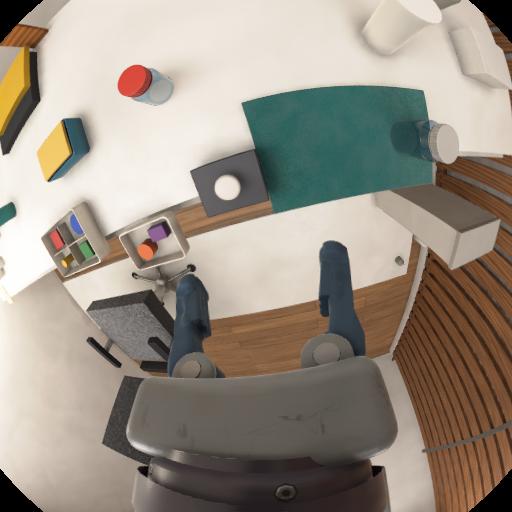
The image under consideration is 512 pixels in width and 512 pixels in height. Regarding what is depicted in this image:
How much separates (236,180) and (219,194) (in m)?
0.03

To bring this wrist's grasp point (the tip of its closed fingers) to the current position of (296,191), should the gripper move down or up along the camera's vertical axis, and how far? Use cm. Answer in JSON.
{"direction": "up", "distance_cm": 11.9}

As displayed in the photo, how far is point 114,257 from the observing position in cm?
129.4

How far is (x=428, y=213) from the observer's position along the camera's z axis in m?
0.55

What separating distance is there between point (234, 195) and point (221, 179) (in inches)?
1.12

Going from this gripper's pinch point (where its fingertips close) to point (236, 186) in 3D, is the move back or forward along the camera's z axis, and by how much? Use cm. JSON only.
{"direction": "forward", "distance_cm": 13.4}

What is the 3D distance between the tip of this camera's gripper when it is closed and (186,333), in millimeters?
58

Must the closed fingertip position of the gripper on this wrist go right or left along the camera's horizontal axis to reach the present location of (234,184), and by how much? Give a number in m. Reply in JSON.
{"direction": "left", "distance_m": 0.031}

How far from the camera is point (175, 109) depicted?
0.25 meters

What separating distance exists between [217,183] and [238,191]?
0.03 metres

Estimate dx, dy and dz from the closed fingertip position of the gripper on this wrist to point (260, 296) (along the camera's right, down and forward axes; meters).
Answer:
(0.029, 0.275, 1.270)

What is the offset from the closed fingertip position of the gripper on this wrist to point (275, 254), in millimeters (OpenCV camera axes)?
(115, -19, 1084)

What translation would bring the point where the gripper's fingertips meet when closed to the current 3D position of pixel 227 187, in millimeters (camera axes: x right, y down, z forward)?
(-41, -102, 134)

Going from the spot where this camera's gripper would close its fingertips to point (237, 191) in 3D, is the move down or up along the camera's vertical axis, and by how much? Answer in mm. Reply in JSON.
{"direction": "up", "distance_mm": 97}

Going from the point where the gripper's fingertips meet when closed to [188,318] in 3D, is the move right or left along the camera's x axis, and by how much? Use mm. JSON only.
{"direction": "left", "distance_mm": 36}

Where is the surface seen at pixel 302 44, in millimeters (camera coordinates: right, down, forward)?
(75, -339, 186)

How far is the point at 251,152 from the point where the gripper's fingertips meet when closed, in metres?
0.20

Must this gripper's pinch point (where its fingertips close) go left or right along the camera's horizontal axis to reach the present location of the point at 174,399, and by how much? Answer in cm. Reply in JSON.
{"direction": "left", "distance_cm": 2.5}

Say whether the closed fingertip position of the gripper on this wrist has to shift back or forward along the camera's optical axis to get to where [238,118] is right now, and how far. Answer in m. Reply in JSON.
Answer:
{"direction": "forward", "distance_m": 0.141}

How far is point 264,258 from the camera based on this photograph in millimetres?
1223
